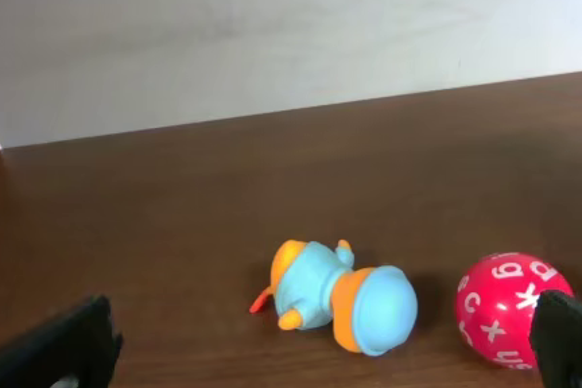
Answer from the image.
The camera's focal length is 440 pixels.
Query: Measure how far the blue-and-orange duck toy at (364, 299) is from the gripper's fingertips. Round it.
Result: 17 cm
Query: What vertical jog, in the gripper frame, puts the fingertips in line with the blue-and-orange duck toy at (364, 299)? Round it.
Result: down 11 cm
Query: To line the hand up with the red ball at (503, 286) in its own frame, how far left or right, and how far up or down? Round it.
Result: right 9 cm / down 9 cm
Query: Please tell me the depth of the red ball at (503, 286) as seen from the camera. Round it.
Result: 24 cm
